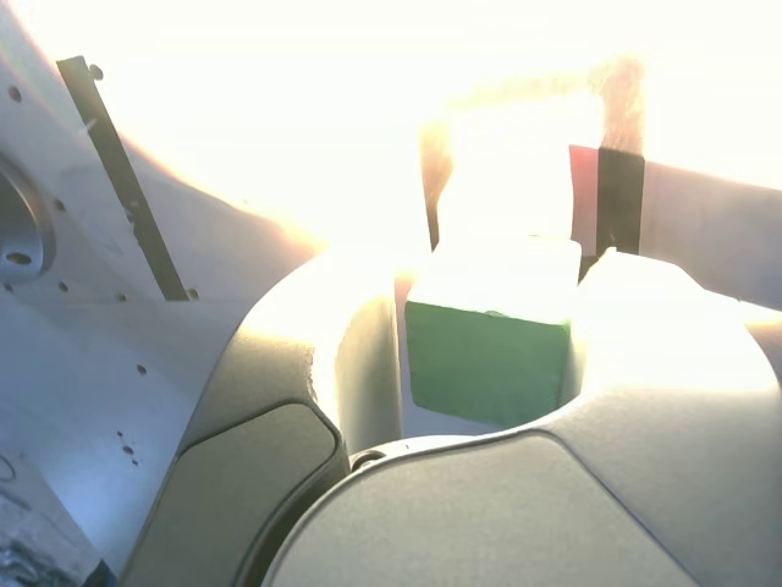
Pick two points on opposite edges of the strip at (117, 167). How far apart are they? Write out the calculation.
True size ≈ 14.8 cm
Opposite edges: (69, 59), (177, 300)
Size in the image = √((177 - 69)² + (300 - 59)²) = 264 px
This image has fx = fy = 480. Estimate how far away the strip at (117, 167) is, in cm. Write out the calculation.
Depth = focal length × true size / size in the image = 480 × 14.8 / 264 = 26.9 cm
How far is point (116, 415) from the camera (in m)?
0.415
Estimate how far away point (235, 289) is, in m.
0.300
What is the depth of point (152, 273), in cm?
31.5
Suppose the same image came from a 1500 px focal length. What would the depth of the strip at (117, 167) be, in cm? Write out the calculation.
Depth = focal length × true size / size in the image = 1500 × 14.8 / 264 = 84.1 cm
